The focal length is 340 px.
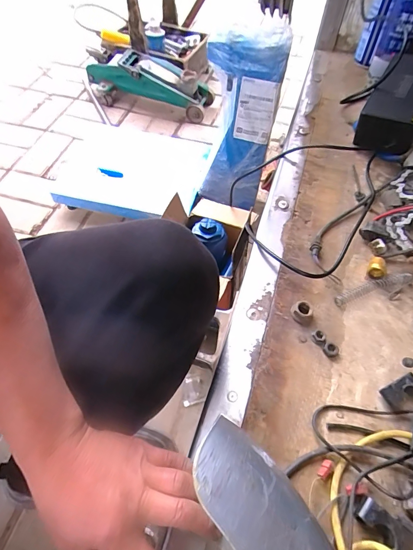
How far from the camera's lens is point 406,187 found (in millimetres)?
540

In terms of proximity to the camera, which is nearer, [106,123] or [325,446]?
[325,446]

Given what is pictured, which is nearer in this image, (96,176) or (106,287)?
(106,287)

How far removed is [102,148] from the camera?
99.5cm

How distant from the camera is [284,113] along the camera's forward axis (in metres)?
1.162

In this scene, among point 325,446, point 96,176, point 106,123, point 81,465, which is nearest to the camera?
point 81,465

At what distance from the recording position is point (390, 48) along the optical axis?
68.1 centimetres

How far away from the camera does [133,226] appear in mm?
325

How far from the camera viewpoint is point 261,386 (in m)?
0.360

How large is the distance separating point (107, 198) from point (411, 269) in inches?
28.61

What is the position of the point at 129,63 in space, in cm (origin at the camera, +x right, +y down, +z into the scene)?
(-25.2, -69.0, 111.2)

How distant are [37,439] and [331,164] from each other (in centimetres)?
55.2

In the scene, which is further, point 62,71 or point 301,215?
point 62,71

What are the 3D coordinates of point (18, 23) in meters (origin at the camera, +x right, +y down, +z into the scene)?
(-0.759, -1.020, 1.378)

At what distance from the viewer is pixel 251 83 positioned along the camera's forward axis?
2.038ft

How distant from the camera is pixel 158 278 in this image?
302 mm

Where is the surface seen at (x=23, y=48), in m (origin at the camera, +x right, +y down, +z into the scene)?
(-0.706, -0.874, 1.312)

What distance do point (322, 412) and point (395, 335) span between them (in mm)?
139

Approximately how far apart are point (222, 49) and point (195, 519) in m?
0.674

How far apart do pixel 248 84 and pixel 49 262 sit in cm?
50.6

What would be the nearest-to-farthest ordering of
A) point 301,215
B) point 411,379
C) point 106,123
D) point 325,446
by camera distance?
point 325,446
point 411,379
point 301,215
point 106,123

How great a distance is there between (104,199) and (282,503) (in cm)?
83.4

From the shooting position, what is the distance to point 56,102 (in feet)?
3.861
